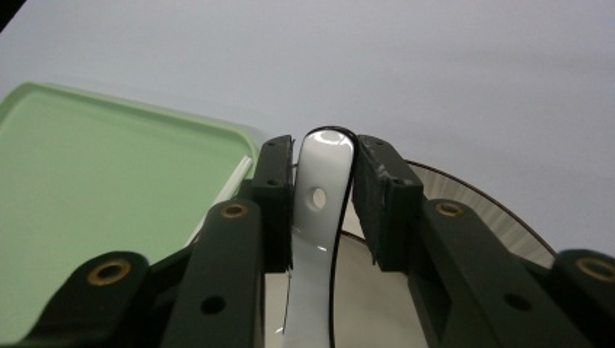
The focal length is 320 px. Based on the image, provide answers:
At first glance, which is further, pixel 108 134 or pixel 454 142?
pixel 108 134

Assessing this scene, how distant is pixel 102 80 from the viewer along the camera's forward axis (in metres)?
0.325

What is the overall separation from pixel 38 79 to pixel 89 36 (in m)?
0.084

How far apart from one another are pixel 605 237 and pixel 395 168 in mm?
110

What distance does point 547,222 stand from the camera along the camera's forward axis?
137mm

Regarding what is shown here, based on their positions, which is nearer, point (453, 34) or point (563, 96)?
point (563, 96)

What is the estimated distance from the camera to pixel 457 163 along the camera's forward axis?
0.160 m

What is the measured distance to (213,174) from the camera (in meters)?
0.211

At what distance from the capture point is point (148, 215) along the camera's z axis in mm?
219

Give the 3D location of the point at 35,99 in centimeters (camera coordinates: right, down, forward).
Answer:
(-31.2, -8.6, 36.0)

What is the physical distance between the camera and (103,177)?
0.837 feet

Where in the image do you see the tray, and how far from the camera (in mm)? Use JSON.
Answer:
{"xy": [87, 189], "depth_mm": 257}

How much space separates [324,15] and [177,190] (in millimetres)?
169

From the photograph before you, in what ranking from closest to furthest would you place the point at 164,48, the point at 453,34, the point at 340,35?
1. the point at 453,34
2. the point at 340,35
3. the point at 164,48

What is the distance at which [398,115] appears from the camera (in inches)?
7.20

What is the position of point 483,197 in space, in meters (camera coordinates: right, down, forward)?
(0.068, 0.009, 0.121)

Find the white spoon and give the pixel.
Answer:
(312,239)

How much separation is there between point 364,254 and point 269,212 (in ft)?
0.291

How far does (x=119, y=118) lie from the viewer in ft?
0.916
